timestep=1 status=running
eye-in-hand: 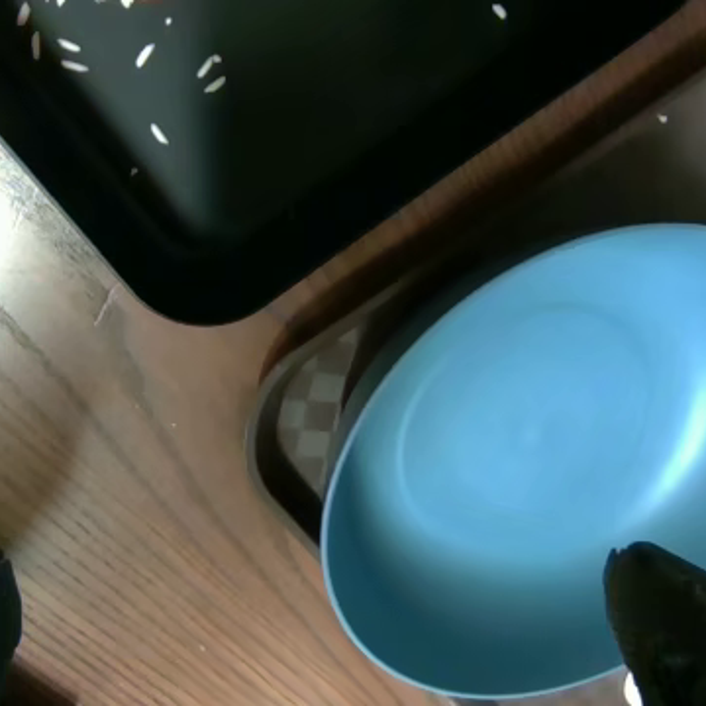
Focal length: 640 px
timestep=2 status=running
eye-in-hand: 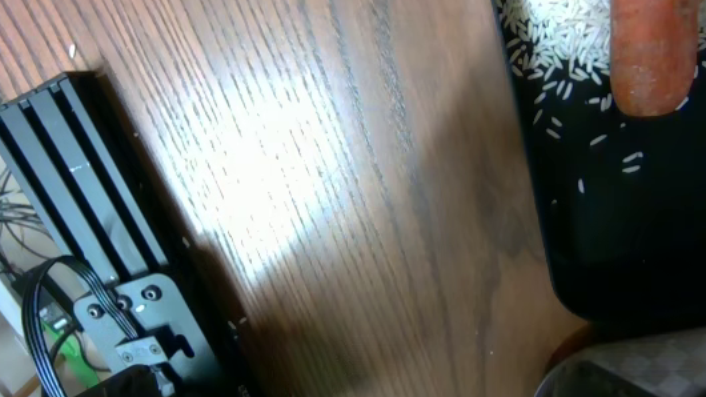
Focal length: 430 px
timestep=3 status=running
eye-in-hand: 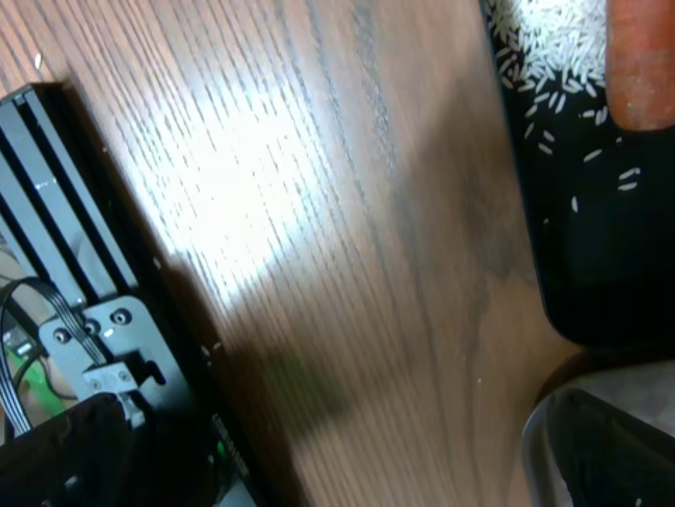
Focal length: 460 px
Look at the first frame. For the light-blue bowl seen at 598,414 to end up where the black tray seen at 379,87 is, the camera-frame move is 10.2 centimeters left, 11.0 centimeters up and 7.1 centimeters back.
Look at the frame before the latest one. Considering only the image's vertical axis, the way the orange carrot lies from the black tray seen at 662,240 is up.
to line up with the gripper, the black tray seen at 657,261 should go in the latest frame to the left.
